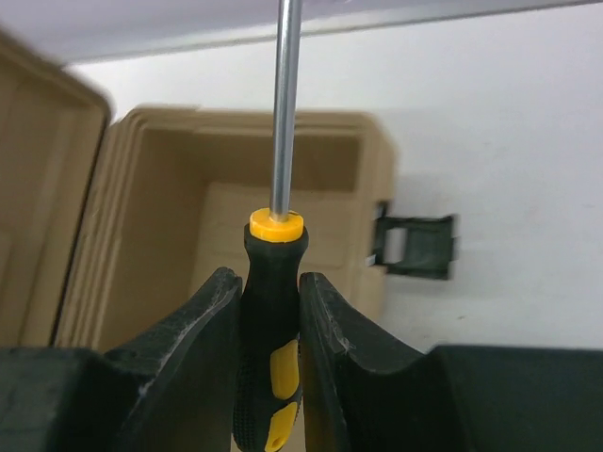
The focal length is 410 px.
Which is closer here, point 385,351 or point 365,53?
point 385,351

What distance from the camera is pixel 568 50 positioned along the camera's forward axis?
0.473m

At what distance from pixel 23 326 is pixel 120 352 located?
0.300 m

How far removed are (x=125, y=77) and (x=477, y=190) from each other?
49.4cm

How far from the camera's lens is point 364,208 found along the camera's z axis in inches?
11.66

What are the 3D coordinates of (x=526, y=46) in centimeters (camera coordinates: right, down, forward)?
(25.8, -20.7, 48.1)

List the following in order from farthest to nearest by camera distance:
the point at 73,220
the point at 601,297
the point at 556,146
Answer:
1. the point at 556,146
2. the point at 601,297
3. the point at 73,220

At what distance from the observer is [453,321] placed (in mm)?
438

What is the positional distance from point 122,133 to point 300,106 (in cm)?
23.9

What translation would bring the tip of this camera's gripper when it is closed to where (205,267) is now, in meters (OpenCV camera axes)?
(-0.102, 0.032, 0.330)

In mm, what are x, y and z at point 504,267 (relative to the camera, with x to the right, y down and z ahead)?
(212, 44, 440)

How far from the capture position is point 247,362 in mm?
133

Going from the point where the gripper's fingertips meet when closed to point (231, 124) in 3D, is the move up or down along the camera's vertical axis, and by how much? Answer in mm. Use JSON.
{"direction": "up", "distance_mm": 101}

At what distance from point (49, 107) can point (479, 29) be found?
18.55 inches

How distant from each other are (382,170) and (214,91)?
33.1cm

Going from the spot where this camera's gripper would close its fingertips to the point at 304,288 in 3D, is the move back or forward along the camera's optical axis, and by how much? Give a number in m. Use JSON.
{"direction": "back", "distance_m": 0.031}

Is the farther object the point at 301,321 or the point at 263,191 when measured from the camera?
the point at 263,191

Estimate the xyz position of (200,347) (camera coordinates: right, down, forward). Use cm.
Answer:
(-1.9, 2.2, 7.4)

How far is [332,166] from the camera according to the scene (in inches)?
15.30

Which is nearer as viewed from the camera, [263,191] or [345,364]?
[345,364]

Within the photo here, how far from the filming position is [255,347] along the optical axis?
131 mm

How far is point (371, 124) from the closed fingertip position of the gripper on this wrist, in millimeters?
194

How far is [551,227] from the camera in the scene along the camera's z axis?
440mm

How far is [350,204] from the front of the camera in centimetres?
46.7

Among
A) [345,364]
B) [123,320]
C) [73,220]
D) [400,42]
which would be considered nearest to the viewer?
[345,364]

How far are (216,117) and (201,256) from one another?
0.656ft

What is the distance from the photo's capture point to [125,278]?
358mm
